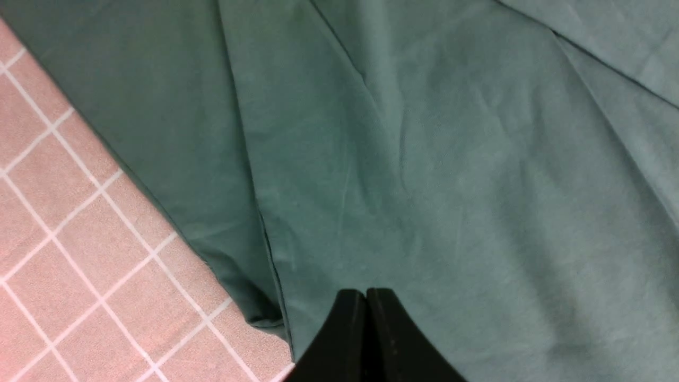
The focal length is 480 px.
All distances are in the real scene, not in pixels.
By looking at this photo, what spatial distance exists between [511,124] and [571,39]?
54 mm

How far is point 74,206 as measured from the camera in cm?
27.6

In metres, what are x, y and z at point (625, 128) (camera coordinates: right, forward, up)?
(0.141, 0.248, 0.037)

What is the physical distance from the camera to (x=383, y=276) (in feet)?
0.844

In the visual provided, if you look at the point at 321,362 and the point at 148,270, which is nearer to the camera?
the point at 321,362

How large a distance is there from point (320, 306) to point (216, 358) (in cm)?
6.4

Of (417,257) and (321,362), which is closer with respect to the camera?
(321,362)

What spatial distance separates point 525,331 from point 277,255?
136mm

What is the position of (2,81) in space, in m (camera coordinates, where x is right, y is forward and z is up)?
(-0.204, 0.284, 0.070)

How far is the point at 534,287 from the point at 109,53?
0.268m

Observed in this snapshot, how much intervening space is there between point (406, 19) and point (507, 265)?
0.142m

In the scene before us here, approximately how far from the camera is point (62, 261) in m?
0.276

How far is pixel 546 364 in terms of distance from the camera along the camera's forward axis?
248 millimetres

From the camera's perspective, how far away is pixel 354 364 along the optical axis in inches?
3.20

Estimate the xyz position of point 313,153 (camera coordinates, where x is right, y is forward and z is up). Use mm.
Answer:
(-20, 264, 26)

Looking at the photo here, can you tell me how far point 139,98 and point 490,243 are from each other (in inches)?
8.28

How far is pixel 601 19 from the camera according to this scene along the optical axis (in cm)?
25.1

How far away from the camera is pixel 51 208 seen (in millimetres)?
278

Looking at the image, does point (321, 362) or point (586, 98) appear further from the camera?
point (586, 98)

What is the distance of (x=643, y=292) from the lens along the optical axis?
0.802 ft

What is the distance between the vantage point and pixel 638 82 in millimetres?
249
